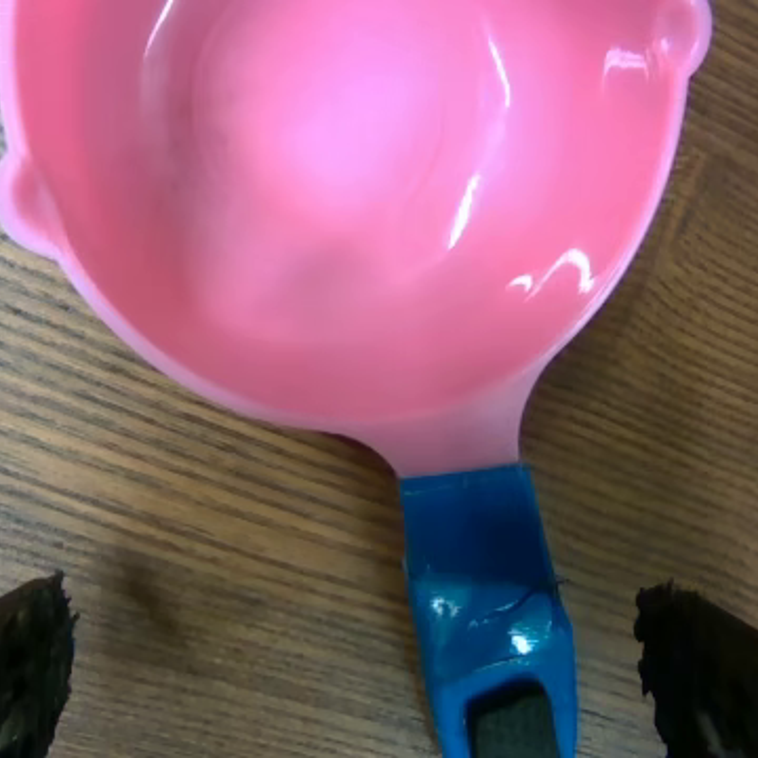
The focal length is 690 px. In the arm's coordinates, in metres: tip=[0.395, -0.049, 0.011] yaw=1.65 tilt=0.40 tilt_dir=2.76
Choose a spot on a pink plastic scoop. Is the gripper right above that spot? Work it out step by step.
Pink plastic scoop: pixel (329, 192)
Where the gripper would land: (342, 567)
Error right in the picture ~ -0.003 m
Error up in the picture ~ 0.060 m
Picture right, in the arm's axes = (cos(yaw), sin(yaw)) = (cos(1.65), sin(1.65)) = (-0.079, 0.997)
Picture up, in the arm's axes = (-sin(yaw), cos(yaw)) = (-0.997, -0.079)
Move = error right * picture right + error up * picture up = -0.003 * (-0.079, 0.997) + 0.060 * (-0.997, -0.079) = (-0.060, -0.008) m
Target = tip + move = (0.395, -0.049) + (-0.060, -0.008) = (0.335, -0.057) m
Length of the move = sqrt((-0.060)**2 + (-0.008)**2) = 0.061 m
Lined up (within 0.02 m)? 0.061 >= 0.02, so no
